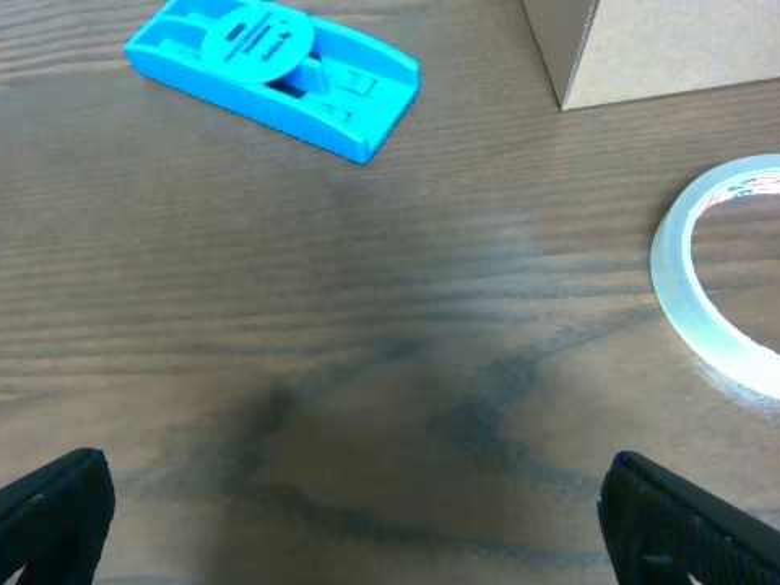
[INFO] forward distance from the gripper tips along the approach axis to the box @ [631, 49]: 0.163 metres.
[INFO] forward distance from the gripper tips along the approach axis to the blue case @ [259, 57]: 0.187 metres.
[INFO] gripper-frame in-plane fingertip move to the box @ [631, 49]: Right by 0.113 metres / up by 0.067 metres.
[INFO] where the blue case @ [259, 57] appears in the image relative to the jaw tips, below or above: Above.
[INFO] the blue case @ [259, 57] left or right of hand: Left.
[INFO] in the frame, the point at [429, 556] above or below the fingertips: Below.
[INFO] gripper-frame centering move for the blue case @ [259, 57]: Left by 0.041 metres / up by 0.063 metres.
